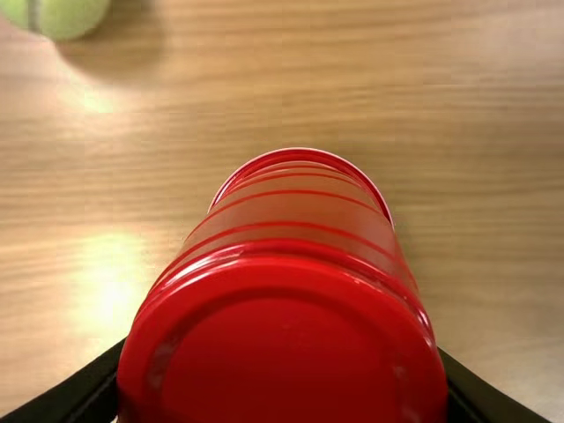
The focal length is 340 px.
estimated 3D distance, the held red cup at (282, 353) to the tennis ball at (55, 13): 8 inches
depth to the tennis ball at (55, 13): 7 inches
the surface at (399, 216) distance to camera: 8 inches
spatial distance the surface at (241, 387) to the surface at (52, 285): 8 inches
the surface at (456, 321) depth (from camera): 8 inches
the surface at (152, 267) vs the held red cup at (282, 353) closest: the held red cup at (282, 353)
